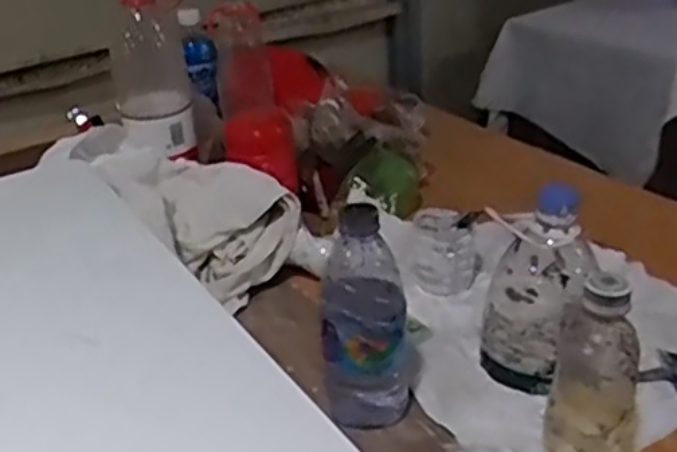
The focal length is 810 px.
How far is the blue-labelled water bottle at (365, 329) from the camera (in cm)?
67.7
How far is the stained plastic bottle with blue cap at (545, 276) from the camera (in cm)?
70.6
